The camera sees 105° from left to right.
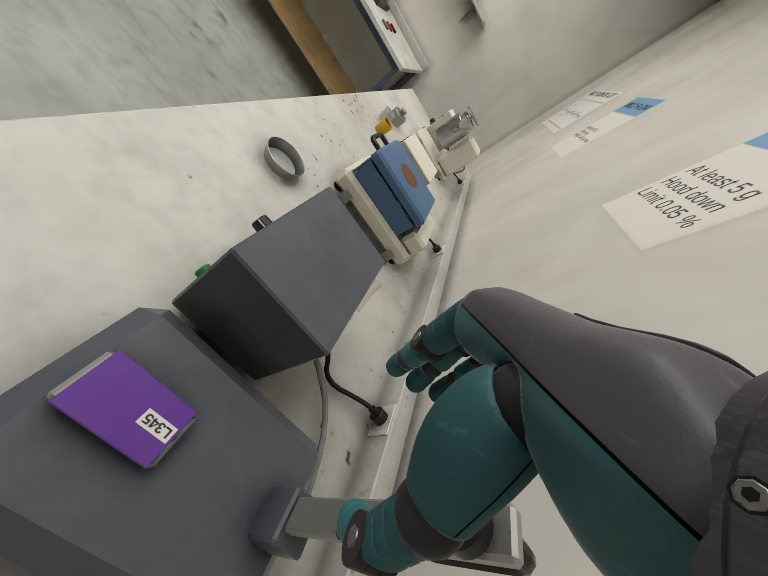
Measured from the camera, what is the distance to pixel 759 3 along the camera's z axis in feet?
4.826

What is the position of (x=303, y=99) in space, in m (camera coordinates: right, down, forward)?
(-0.243, -0.568, 0.892)

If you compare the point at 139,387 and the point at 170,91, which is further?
the point at 170,91

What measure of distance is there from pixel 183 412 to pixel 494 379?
316 millimetres

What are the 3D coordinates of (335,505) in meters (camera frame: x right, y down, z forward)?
(-0.043, 0.194, 0.265)

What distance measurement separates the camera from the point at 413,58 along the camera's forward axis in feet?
8.310

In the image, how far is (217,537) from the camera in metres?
0.284

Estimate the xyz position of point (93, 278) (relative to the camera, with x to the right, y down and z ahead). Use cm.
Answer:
(-35.4, -1.2, 36.1)

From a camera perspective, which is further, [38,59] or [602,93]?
[602,93]

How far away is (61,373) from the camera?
0.249 meters

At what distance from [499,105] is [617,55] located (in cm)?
86.9

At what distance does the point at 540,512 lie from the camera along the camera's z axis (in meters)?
0.386

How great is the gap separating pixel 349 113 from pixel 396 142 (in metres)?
0.358

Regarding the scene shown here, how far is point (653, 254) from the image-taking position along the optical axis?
61.3 centimetres

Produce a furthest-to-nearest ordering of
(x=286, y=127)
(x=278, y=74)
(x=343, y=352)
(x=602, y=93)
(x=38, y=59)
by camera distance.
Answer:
1. (x=278, y=74)
2. (x=602, y=93)
3. (x=38, y=59)
4. (x=286, y=127)
5. (x=343, y=352)

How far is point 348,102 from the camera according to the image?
3.746 ft

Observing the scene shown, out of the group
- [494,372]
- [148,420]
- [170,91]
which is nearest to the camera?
[494,372]

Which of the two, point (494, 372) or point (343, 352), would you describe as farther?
point (343, 352)

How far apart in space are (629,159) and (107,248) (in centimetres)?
139.1

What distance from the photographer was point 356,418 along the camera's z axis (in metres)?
0.601

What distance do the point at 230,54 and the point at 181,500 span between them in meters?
2.641

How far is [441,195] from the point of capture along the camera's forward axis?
1670 millimetres

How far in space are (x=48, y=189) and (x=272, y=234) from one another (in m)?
0.279
